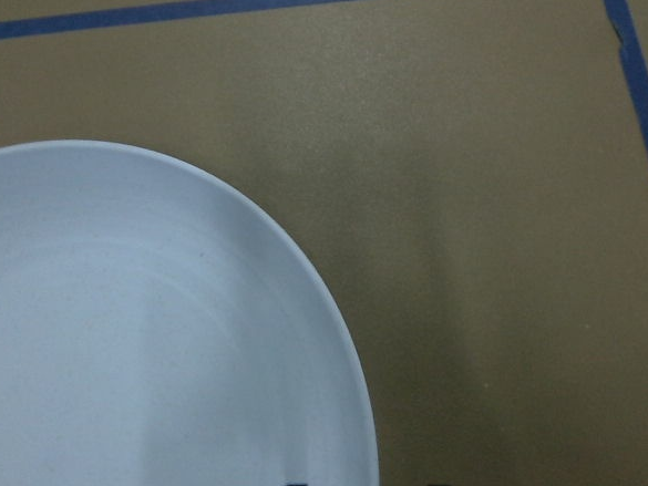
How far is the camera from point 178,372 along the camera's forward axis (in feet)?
0.612

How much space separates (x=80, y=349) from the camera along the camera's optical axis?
0.191m

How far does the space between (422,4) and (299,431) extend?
190 millimetres

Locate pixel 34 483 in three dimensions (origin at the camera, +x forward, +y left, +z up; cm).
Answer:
(17.9, 10.1, -8.4)

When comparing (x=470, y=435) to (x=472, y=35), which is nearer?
(x=470, y=435)

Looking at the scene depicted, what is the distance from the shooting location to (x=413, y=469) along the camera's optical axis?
0.579ft

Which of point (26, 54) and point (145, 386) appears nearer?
point (145, 386)

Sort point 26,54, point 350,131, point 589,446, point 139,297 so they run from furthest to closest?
point 26,54 → point 350,131 → point 139,297 → point 589,446

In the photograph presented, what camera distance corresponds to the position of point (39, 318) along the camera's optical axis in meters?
0.196

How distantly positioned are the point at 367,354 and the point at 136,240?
99 mm

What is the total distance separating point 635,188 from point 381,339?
0.381ft

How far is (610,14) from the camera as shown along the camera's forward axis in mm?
224

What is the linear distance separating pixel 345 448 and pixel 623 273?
12.1 cm

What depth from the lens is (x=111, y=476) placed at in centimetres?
17.8

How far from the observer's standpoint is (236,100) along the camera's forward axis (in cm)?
22.4

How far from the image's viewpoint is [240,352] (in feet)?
0.611

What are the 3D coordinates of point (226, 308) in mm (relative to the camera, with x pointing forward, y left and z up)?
(190, 36, -24)

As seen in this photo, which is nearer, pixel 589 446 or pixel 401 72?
pixel 589 446

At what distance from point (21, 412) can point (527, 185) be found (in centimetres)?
20.9

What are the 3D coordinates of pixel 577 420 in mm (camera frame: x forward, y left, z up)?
(177, -88, -61)

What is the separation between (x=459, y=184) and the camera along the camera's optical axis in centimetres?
20.6

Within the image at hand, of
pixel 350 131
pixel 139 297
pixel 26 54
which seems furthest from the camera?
pixel 26 54

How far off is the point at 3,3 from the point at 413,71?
7.99 inches
